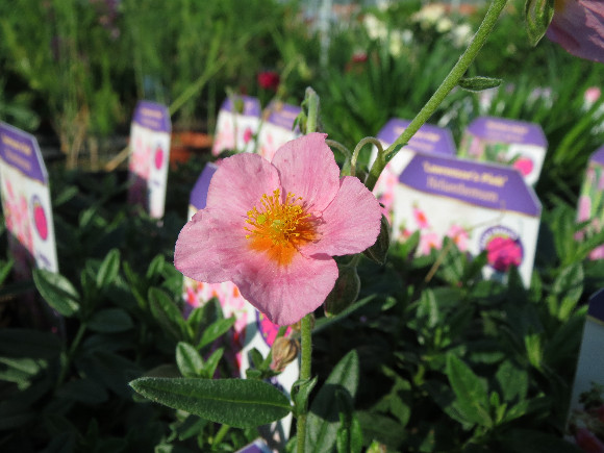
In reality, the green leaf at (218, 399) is 6 mm wide.
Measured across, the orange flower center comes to 10 mm.
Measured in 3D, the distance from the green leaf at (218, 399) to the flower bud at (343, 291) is 24 mm.
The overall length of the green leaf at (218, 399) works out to 23 mm.
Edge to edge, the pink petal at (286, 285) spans 13 mm.
